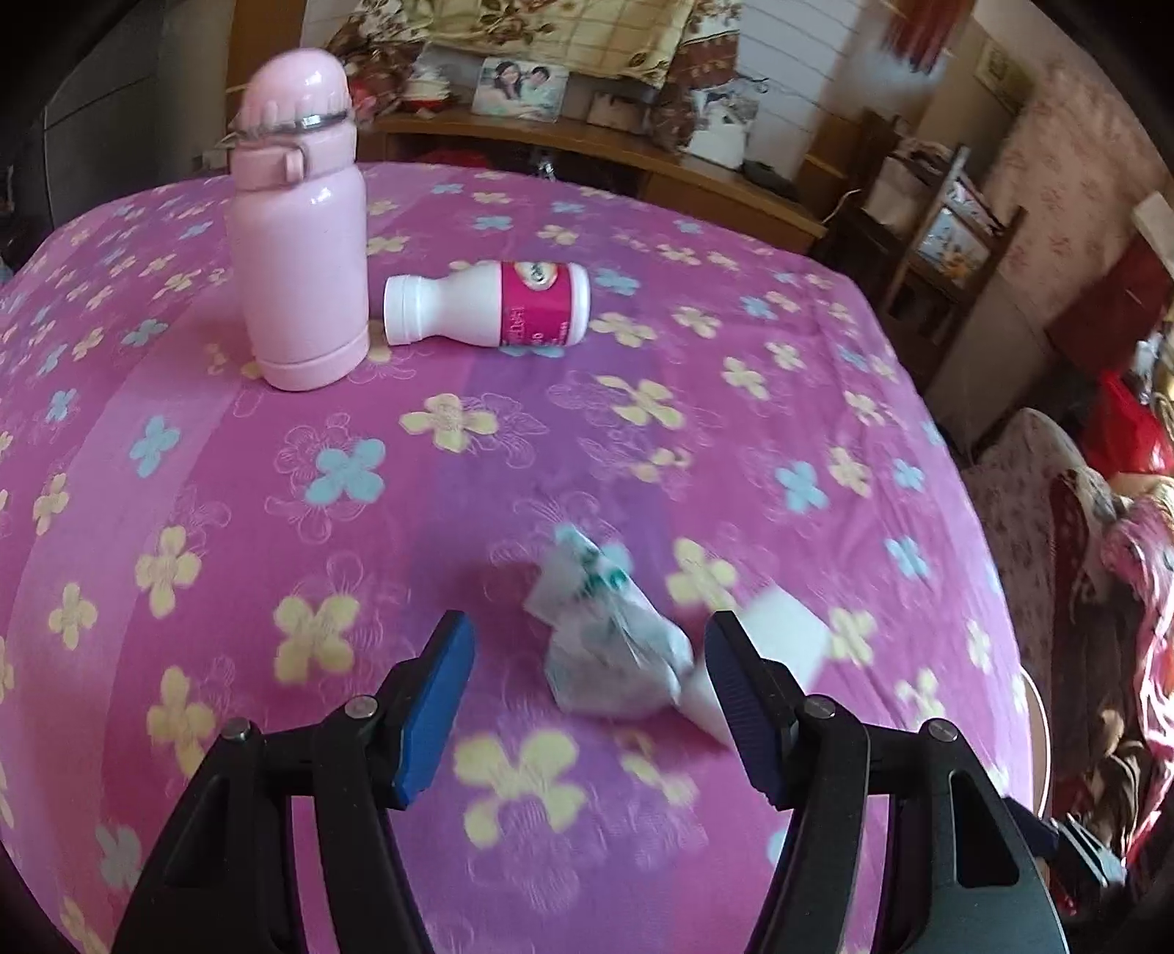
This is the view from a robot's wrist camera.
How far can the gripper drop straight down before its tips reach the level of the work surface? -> The tips are 3.8cm up.
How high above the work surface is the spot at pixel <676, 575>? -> It's 0.0cm up.
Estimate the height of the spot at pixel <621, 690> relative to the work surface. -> Its height is 1.8cm.
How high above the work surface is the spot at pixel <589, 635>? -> Its height is 2.6cm.
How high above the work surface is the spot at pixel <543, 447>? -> Its height is 0.0cm.
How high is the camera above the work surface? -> The camera is at 16.2cm.
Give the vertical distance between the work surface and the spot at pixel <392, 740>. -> It's 7.8cm up.
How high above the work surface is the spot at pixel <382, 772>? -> It's 8.1cm up.
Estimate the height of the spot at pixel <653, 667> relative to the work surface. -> Its height is 3.0cm.
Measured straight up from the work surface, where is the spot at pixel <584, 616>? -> It's 3.0cm up.
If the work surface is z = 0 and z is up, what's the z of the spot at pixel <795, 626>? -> Its height is 3.1cm.
